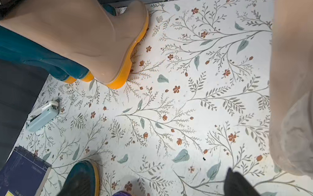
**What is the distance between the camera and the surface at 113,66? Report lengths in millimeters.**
453 mm

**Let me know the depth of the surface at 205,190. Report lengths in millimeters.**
358 mm

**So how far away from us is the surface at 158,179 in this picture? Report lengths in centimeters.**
40.3 cm

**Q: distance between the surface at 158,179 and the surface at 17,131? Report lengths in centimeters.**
57.8 cm

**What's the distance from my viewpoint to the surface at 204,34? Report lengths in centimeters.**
45.2 cm

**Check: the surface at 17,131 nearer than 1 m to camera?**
yes

